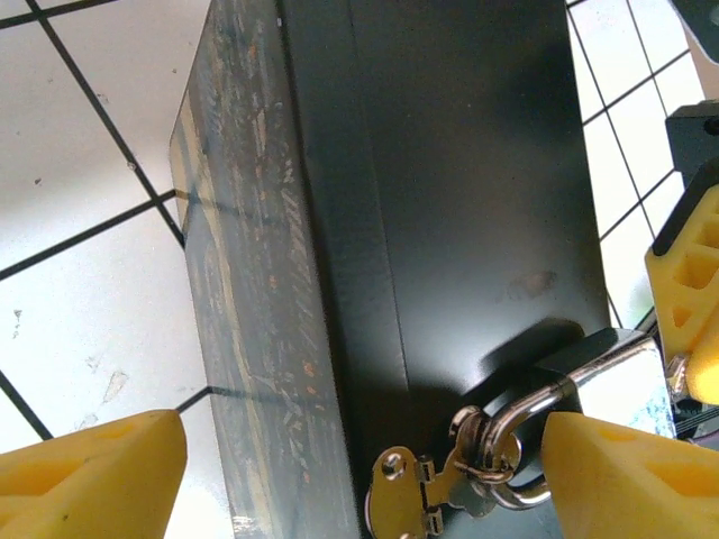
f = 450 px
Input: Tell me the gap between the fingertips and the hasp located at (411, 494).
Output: roughly 16 millimetres
